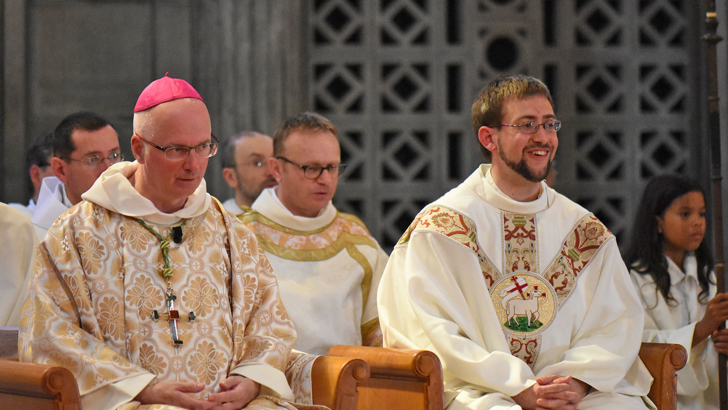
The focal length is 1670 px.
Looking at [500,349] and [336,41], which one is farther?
[336,41]

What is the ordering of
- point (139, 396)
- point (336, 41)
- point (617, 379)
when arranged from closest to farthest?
1. point (139, 396)
2. point (617, 379)
3. point (336, 41)

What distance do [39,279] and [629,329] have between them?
2618 millimetres

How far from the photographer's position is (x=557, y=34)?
43.4 ft

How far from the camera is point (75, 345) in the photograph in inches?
219

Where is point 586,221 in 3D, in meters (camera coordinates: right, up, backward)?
(0.99, -0.07, -7.44)

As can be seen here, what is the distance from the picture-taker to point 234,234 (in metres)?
6.52

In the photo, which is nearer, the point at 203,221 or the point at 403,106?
the point at 203,221

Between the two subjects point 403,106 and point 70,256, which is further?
point 403,106

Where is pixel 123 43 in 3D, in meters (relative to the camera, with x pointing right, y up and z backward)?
(-1.78, 1.19, -12.37)

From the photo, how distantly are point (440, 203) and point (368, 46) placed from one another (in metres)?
5.66

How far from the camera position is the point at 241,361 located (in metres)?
6.14

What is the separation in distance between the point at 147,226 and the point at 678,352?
2.33m

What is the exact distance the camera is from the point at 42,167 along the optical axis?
10336 millimetres

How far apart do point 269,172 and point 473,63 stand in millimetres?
2674

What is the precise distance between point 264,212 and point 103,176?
101 inches

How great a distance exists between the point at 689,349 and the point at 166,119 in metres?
3.19

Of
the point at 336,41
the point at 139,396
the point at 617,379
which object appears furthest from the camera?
the point at 336,41

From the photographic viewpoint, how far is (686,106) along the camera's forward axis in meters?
13.4

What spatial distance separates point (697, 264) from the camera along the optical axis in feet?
28.8

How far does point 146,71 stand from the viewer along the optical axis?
40.6ft

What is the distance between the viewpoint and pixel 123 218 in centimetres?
607

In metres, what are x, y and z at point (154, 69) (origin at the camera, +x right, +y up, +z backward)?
(-1.55, 1.00, -12.39)
